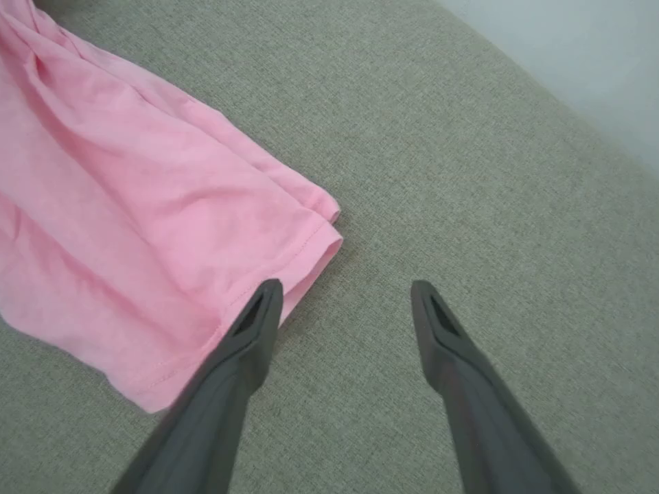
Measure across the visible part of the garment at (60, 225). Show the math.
Real span ≈ 15.4 cm
Edge pixels: (3, 317), (155, 75)
Span in pixels = √((155 − 3)² + (317 − 75)²) = 286 px
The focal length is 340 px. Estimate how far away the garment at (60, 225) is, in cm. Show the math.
Depth = focal length × real span / span in pixels = 340 × 15.4 / 286 = 18.3 cm
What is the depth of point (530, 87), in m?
0.290
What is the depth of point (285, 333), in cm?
19.0
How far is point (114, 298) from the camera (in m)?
0.167
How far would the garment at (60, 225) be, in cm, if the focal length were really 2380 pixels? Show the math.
Depth = focal length × real span / span in pixels = 2380 × 15.4 / 286 = 128.2 cm
